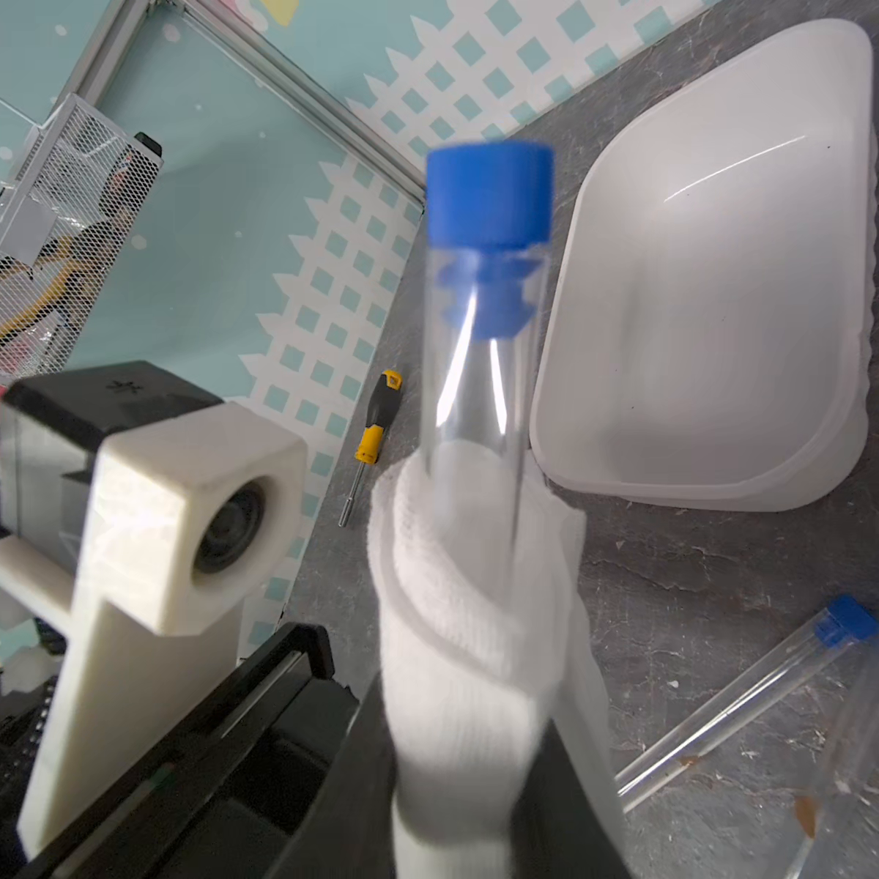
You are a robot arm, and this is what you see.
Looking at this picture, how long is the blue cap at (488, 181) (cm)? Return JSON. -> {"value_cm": 1.5}
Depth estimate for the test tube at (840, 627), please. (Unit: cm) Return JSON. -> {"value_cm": 20.2}
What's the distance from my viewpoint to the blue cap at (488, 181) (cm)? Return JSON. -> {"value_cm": 5.6}
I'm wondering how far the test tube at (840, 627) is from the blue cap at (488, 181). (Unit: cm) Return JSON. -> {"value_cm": 23.9}
